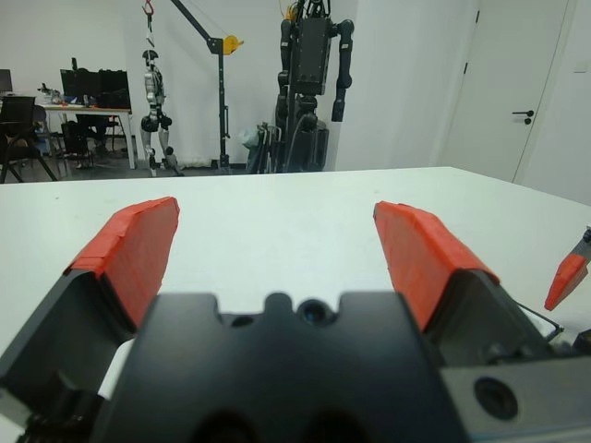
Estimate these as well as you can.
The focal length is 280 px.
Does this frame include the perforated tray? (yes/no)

No.

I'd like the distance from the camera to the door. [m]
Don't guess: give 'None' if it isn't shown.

2.28 meters.

